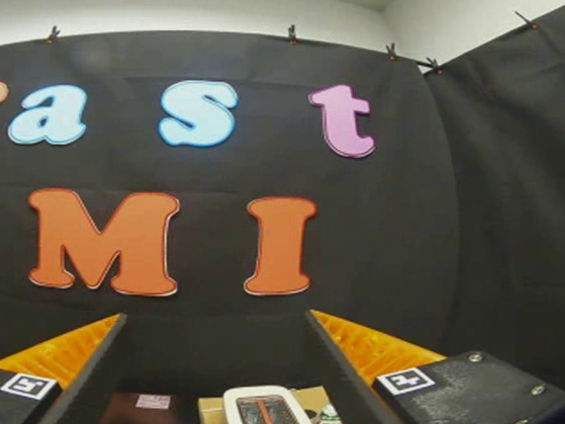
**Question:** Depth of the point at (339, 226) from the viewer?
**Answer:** 89.7 cm

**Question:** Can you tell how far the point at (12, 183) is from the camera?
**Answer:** 65.8 cm

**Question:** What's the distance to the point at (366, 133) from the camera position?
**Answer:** 96.5 cm

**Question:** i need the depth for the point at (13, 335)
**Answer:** 61.3 cm

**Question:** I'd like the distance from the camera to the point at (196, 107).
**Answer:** 82.1 cm

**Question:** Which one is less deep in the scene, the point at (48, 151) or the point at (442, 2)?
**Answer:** the point at (48, 151)

